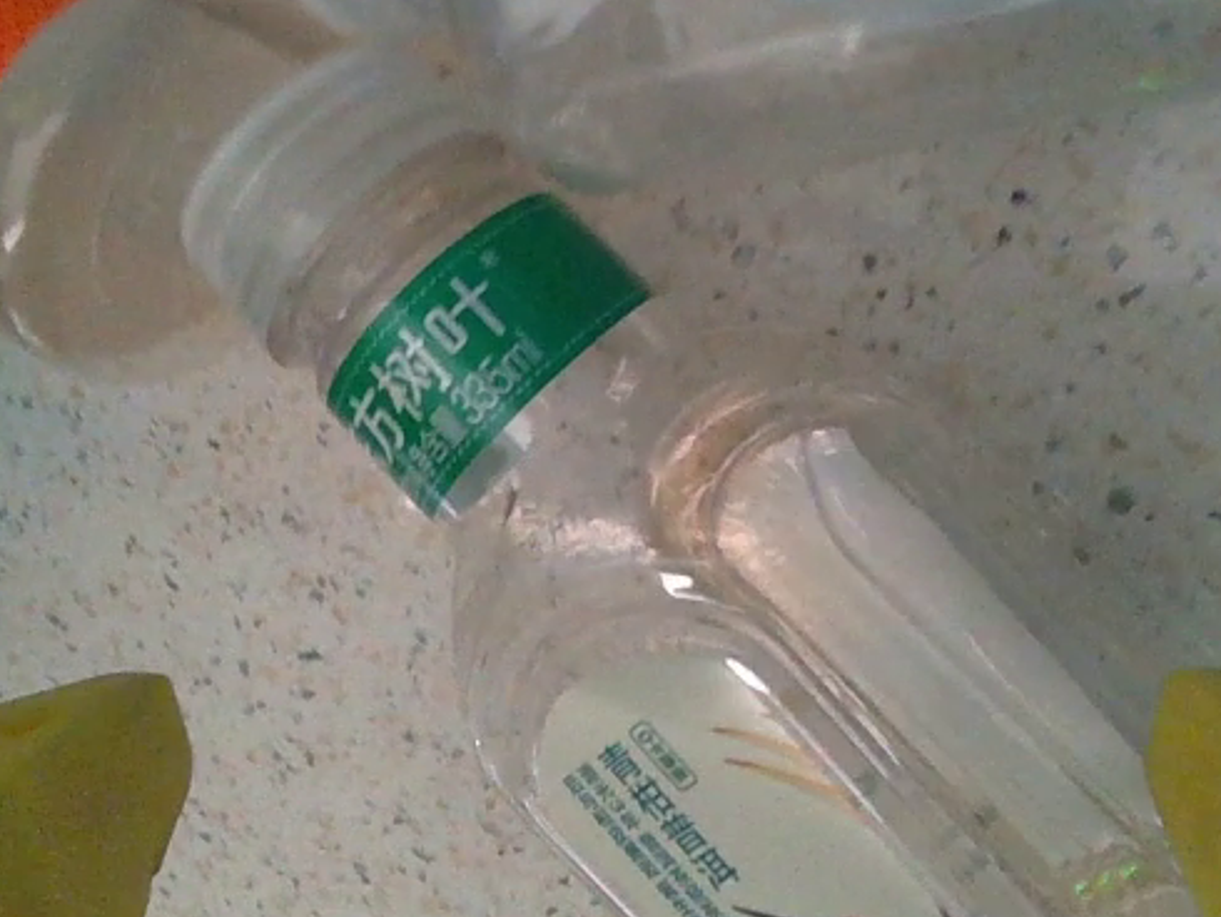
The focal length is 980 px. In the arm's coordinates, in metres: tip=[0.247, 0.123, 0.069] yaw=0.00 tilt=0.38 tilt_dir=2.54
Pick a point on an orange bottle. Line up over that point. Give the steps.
Orange bottle: pixel (56, 41)
Where the gripper would land: (663, 718)
Gap right in the picture ≈ -0.066 m
Gap up in the picture ≈ 0.064 m
Picture right, in the arm's axes = (cos(yaw), sin(yaw)) = (cos(0.00), sin(0.00)) = (1.000, 0.000)
Picture up, in the arm's axes = (-sin(yaw), cos(yaw)) = (0.000, 1.000)
Move = gap right × picture right + gap up × picture up = -0.066 × (1.000, 0.000) + 0.064 × (0.000, 1.000) = (-0.066, 0.064) m
New position = tip + move = (0.247, 0.123) + (-0.066, 0.064) = (0.181, 0.187) m
Length of the move = √((-0.066)² + 0.064²) = 0.092 m
Lined up already (within 0.02 m)? 0.092 ≥ 0.02, so no
